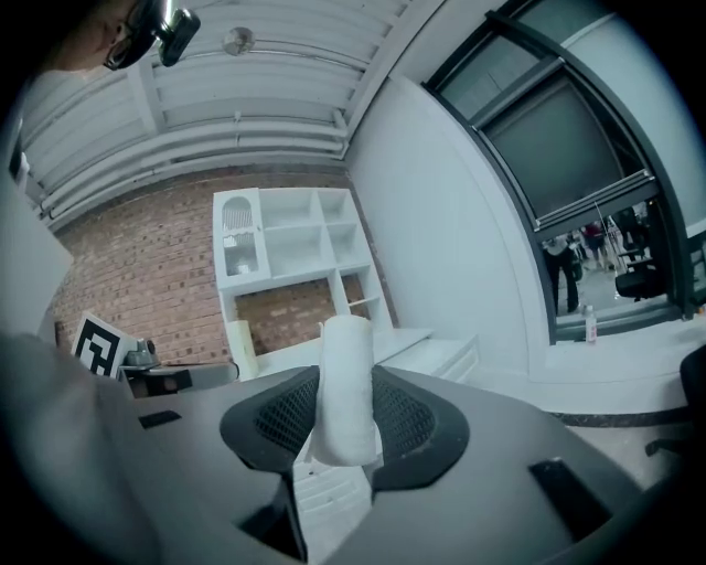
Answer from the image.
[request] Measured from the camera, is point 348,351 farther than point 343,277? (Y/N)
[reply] N
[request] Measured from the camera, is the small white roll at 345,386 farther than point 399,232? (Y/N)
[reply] N
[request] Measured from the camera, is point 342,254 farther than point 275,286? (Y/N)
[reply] Y
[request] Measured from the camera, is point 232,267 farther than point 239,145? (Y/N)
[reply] N
